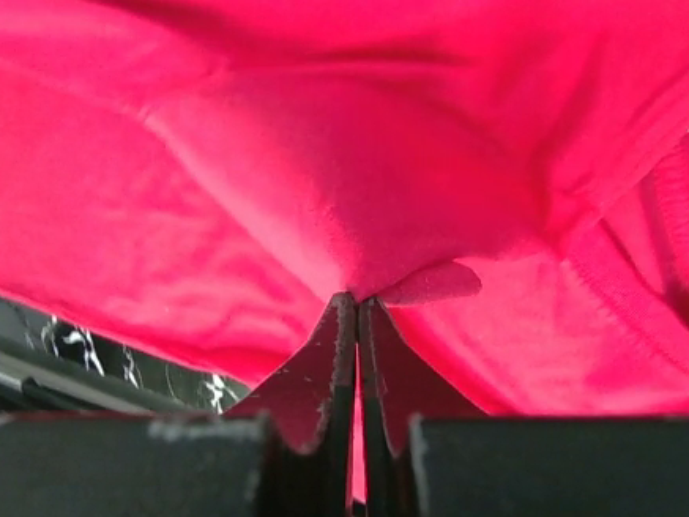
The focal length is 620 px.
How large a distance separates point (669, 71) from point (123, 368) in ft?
1.297

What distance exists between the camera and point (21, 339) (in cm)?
50.7

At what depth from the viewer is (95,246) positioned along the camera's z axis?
0.413 metres

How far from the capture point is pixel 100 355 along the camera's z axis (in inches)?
18.23

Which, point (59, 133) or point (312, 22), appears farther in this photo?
point (59, 133)

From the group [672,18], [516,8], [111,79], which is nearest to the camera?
[672,18]

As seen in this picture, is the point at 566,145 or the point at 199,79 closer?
the point at 566,145

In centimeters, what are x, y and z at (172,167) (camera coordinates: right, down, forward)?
(-9.8, -5.2, 35.3)

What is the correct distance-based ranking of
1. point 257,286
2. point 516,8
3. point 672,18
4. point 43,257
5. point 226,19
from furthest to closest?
point 43,257 → point 257,286 → point 226,19 → point 516,8 → point 672,18

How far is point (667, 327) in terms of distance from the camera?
24.9 centimetres

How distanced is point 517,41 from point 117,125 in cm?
23.6

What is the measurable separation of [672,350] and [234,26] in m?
0.237

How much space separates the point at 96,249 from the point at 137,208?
0.056m

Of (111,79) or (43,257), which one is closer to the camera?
(111,79)

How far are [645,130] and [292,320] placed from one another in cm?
21.1

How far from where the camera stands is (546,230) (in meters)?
0.245

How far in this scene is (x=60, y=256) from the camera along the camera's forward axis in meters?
0.434

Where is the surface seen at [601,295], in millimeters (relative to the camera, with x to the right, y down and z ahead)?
(109, 16, 258)

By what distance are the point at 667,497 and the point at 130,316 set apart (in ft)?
1.393

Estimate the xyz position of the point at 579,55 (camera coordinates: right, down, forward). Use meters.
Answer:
(0.088, -0.076, 0.225)

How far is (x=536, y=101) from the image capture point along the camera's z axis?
0.780 feet

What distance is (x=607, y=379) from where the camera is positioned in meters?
0.275

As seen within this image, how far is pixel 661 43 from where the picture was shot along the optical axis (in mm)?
210
